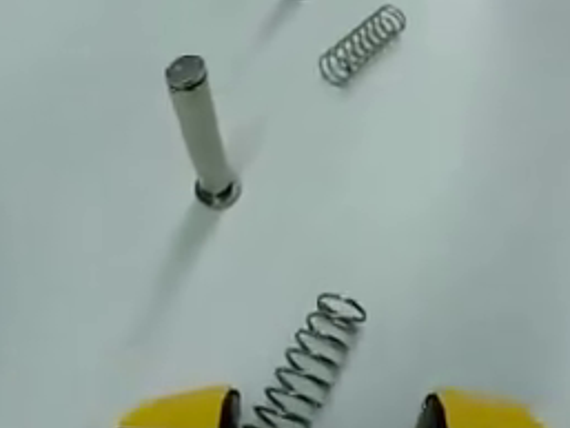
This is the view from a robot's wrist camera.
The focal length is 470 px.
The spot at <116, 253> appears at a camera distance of 16 cm.
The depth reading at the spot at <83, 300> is 15 cm.
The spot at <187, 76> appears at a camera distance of 12 cm.
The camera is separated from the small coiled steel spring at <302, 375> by 13 cm.
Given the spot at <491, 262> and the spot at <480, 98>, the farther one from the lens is the spot at <480, 98>.
